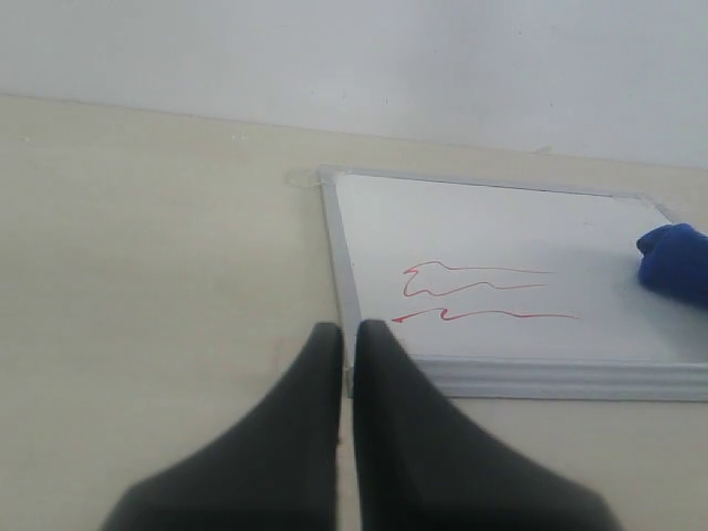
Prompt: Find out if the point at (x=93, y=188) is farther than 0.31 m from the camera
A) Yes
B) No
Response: A

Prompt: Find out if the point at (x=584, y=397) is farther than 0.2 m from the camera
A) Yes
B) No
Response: A

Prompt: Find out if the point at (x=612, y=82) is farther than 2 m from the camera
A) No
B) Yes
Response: A

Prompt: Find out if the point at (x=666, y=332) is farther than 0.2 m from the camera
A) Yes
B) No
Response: A

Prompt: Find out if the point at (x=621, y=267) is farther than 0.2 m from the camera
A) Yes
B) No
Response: A

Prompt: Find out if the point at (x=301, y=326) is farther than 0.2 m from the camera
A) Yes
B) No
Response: A

